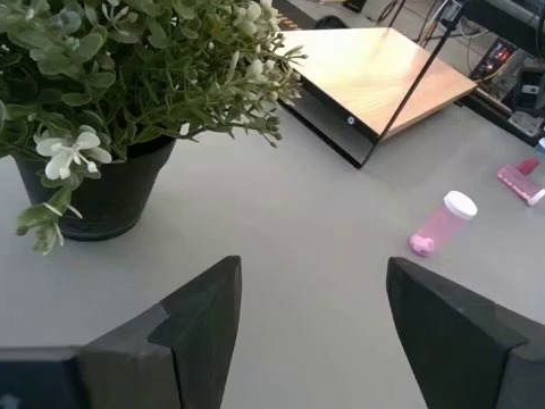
Q: Estimate the camera's range to the point at column 471, row 175.
(a) 712 millimetres
(b) 1127 millimetres
(c) 1784 millimetres
(d) 450 millimetres
A: d
Q: I want the one farther from the camera, the point at column 412, row 193 or the point at column 359, row 298.
(a) the point at column 412, row 193
(b) the point at column 359, row 298
A: a
Q: Give me the range from the camera to the point at column 394, row 220.
(a) 343 millimetres
(b) 1405 millimetres
(c) 694 millimetres
(d) 169 millimetres
A: a
Q: The point at column 471, row 139 further away than the point at column 441, row 273?
(a) Yes
(b) No
A: a
